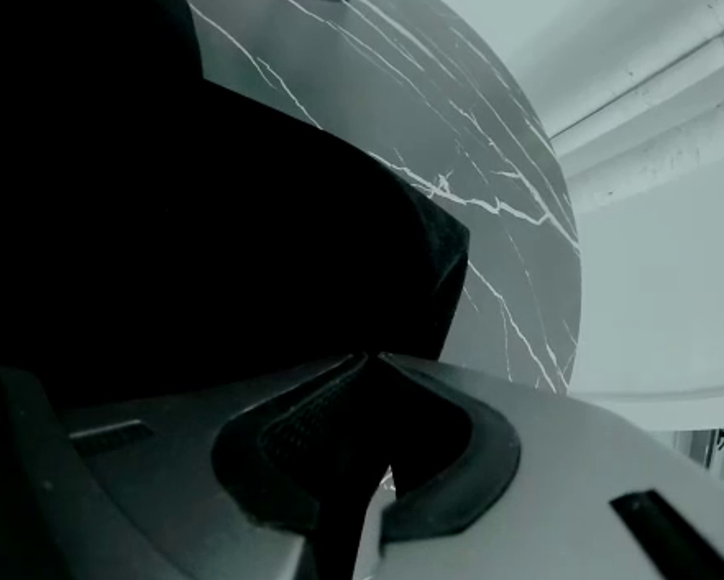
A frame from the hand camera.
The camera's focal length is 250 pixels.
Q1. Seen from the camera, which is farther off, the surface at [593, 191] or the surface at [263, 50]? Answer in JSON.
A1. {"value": "surface at [593, 191]"}

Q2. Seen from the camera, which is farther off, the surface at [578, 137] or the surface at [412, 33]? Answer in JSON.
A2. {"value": "surface at [578, 137]"}

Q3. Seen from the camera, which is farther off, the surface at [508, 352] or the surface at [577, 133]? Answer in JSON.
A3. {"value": "surface at [577, 133]"}

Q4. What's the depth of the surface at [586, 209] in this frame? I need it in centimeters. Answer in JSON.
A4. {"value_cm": 38}

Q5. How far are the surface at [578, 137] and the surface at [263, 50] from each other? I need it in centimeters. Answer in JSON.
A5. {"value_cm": 60}

